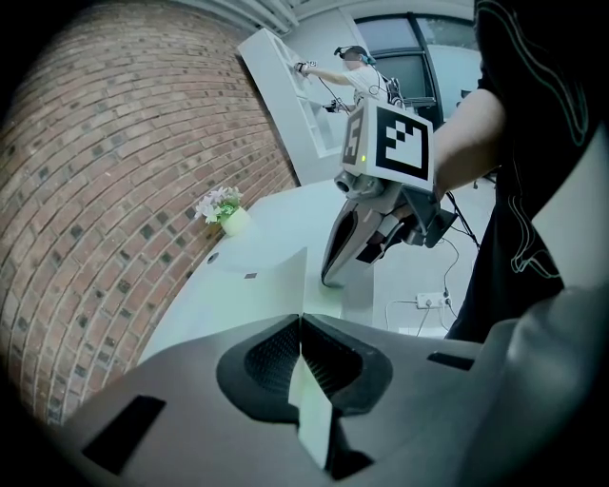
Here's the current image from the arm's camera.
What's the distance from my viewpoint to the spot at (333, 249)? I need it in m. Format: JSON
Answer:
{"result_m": 0.177}
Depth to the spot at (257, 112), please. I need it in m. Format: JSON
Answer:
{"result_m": 0.832}
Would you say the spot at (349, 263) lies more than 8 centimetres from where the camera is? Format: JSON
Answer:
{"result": true}
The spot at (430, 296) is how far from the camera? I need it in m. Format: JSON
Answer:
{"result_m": 0.655}
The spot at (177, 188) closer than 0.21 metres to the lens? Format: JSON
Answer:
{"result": false}
